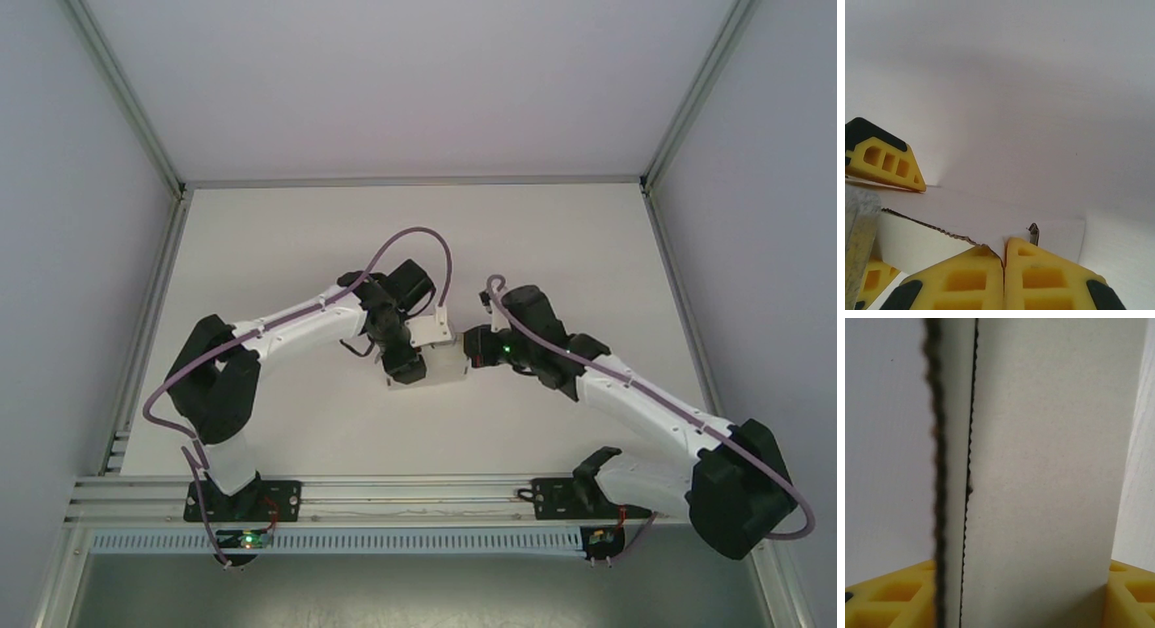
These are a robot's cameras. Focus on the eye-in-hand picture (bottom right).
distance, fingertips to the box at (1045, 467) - 48 millimeters
